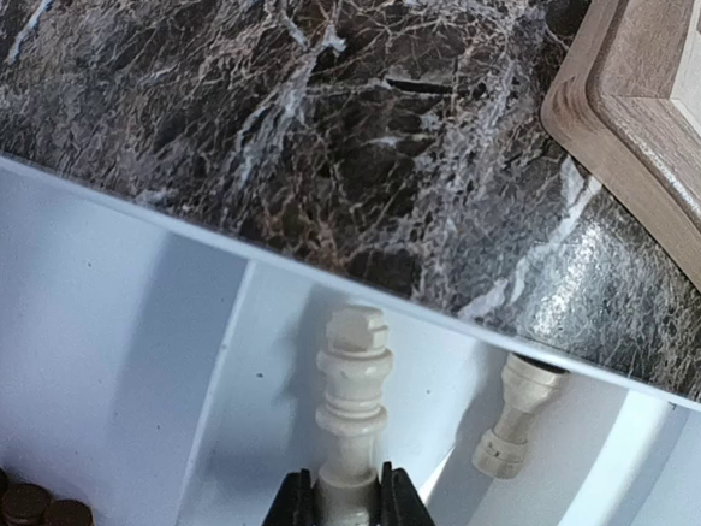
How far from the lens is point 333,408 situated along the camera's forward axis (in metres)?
0.082

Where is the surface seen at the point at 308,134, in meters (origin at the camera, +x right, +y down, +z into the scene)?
(-0.010, -0.031, 0.095)

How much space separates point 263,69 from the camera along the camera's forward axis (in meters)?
0.093

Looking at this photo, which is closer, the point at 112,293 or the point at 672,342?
the point at 112,293

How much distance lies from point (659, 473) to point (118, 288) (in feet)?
0.623

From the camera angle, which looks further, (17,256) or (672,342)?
(672,342)

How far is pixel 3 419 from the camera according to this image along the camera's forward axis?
88 millimetres

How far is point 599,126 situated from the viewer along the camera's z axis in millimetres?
82

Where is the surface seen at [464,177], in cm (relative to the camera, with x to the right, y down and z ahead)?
(2.9, -2.1, 9.9)

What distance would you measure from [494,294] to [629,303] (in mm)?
49

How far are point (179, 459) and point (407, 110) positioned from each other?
0.107 meters

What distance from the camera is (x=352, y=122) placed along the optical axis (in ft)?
0.315

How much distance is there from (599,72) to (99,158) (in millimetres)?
124

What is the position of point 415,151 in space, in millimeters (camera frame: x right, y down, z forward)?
(16, -27, 98)

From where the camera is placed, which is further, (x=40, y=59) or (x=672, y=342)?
(x=672, y=342)

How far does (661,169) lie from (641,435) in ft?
0.292

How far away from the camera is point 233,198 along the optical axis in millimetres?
94

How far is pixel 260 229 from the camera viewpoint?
9.6 centimetres

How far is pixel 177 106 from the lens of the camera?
0.091 metres

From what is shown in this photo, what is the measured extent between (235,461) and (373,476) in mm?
37

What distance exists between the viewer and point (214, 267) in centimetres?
9.2
